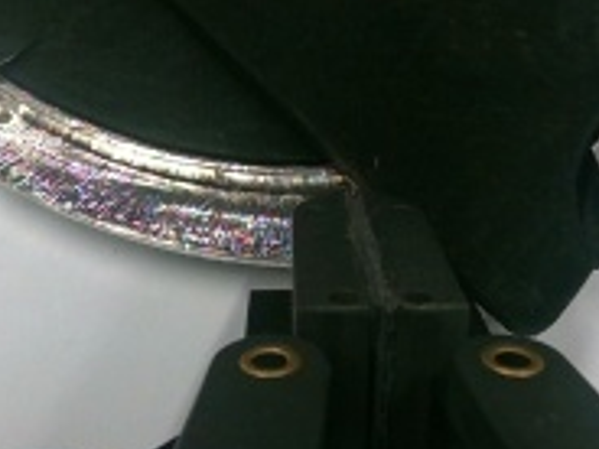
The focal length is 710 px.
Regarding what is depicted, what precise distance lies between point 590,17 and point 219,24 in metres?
0.056

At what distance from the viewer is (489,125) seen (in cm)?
10.0

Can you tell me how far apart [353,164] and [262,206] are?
0.56 inches

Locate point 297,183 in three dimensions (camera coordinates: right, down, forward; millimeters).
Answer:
(0, -6, 103)

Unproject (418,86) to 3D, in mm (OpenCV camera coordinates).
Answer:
(17, -20, 105)

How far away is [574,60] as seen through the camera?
0.103m

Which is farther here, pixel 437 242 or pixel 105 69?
pixel 105 69

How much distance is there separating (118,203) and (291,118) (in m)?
0.028

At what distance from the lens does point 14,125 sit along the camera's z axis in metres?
0.108

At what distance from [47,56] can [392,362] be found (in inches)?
2.92

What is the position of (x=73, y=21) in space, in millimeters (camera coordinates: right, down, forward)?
(-37, -33, 118)

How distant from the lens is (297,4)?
0.115 meters

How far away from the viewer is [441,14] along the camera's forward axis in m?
0.110

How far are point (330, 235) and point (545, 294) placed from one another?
0.028m

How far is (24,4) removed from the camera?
0.119m

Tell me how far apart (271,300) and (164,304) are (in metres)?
0.026

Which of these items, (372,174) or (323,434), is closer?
(323,434)

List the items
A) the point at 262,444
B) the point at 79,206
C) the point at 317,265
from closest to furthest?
the point at 262,444 → the point at 317,265 → the point at 79,206

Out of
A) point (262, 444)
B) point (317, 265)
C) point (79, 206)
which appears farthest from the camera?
point (79, 206)

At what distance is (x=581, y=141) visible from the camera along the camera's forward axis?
0.096 m

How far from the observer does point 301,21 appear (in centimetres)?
11.3

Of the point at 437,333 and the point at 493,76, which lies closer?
the point at 437,333

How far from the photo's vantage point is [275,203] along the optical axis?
0.334ft
